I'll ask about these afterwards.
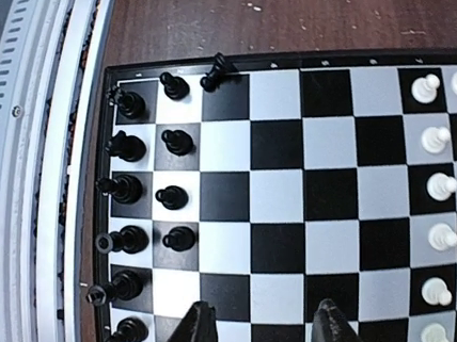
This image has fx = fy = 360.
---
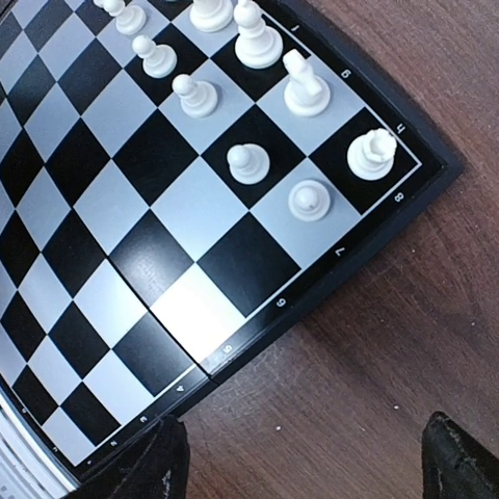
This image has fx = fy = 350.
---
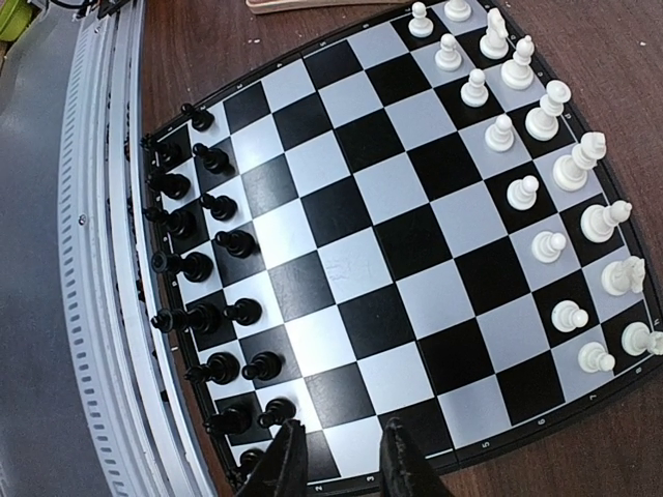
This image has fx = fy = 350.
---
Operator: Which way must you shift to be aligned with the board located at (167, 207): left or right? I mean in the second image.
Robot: Going by the photo, left.
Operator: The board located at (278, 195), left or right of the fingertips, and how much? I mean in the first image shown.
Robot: Around 1.0 cm right.
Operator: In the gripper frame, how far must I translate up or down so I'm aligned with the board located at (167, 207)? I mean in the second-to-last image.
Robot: Moving 4.5 cm up aligns it.
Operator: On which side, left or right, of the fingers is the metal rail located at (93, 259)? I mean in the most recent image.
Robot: Hmm, left.
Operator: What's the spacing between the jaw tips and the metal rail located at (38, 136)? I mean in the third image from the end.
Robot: Around 25.3 cm, I'd say.
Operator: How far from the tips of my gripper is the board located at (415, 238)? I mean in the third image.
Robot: About 11.0 cm straight-line.
